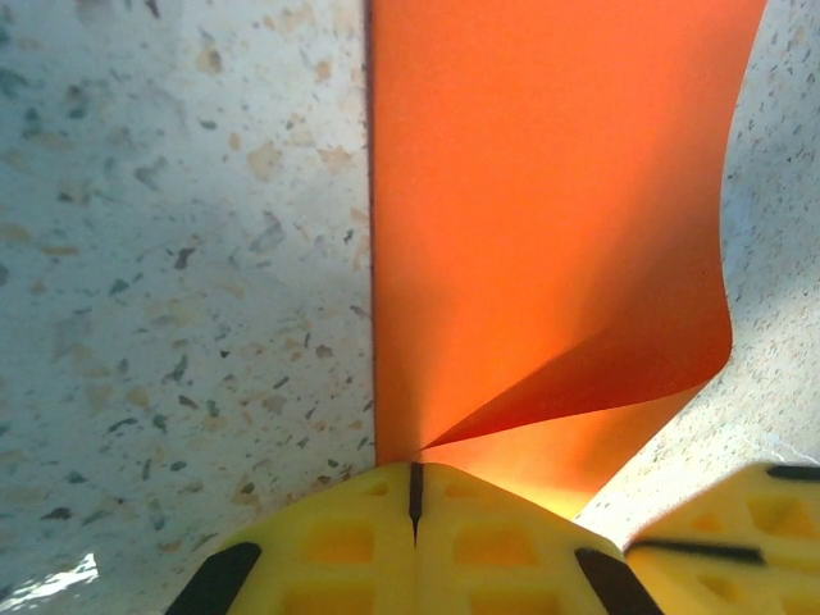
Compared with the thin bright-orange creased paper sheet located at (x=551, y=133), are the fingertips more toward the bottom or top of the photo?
bottom
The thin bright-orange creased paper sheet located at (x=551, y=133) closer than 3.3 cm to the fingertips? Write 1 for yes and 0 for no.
0
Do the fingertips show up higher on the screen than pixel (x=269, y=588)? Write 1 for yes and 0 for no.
1
